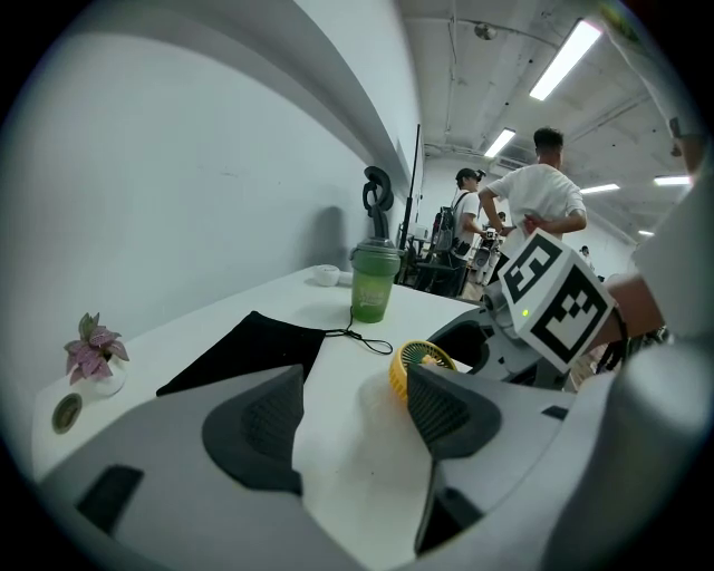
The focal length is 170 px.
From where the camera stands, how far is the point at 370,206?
0.70m

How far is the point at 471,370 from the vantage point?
4.66 inches

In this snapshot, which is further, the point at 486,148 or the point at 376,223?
the point at 486,148

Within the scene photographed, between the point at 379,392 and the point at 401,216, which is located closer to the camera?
the point at 379,392

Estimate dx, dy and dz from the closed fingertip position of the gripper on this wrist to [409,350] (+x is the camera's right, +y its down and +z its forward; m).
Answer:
(0.055, 0.023, 0.073)

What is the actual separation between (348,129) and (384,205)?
18.91 inches

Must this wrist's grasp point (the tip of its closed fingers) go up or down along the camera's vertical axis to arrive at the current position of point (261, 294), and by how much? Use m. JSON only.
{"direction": "up", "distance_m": 0.029}

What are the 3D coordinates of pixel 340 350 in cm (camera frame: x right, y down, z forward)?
(-2.2, 9.8, 24.0)

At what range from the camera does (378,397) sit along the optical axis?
174 mm

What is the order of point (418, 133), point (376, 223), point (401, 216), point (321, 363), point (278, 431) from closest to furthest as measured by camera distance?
point (278, 431)
point (321, 363)
point (376, 223)
point (418, 133)
point (401, 216)

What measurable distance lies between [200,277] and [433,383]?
47.2 cm

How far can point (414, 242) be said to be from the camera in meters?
3.10

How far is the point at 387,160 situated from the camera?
46.11 inches

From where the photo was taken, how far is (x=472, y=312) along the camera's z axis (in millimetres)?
182

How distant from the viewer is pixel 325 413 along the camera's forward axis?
0.489ft

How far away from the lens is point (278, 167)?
17.01 inches

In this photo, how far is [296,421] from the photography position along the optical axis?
80 millimetres

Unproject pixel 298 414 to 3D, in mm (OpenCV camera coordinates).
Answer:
(-34, 78, 84)

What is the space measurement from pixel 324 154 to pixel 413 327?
732 millimetres

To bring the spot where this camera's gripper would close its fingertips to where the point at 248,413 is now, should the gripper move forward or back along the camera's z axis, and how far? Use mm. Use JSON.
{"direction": "back", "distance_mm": 61}

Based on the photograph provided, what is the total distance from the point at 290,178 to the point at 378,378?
24.07 inches

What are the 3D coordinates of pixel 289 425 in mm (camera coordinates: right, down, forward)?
(-36, 78, 74)

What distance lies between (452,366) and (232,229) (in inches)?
20.70

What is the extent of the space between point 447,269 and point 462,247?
0.45 meters

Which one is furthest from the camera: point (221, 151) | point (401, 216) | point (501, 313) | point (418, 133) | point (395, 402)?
point (401, 216)

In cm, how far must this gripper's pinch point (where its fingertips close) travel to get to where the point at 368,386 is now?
10.6
